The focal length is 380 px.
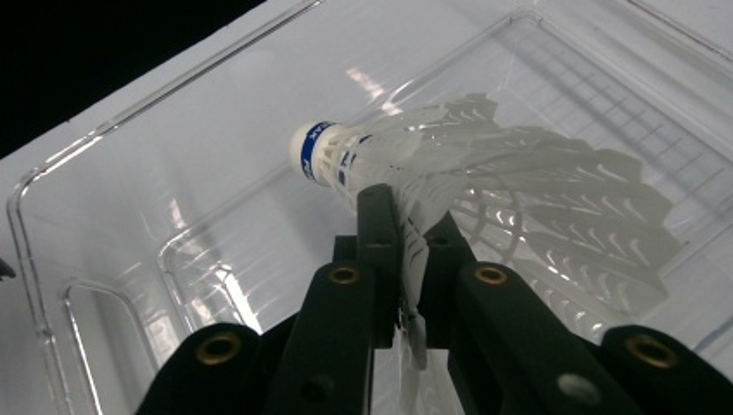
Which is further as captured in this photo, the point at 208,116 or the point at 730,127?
the point at 208,116

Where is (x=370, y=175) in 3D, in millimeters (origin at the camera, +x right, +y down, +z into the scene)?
(2, -10, 118)

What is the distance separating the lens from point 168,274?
19.1 cm

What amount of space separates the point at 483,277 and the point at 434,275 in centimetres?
1.1

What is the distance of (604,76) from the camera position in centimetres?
19.5

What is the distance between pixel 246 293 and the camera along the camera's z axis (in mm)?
180

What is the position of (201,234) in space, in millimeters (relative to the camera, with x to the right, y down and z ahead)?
(-86, 14, 197)

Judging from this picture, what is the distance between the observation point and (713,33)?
0.642ft

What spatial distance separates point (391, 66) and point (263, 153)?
89 millimetres

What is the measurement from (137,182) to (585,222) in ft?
0.757

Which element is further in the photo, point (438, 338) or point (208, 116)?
point (208, 116)

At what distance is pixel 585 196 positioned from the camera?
0.151 metres

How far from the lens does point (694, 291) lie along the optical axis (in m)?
0.152

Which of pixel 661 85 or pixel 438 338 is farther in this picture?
pixel 661 85

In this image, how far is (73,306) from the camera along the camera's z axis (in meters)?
0.192

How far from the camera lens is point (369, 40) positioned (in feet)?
0.751

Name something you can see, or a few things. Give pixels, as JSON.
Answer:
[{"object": "white shuttlecock", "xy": [484, 182]}]

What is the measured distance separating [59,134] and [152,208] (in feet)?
0.329
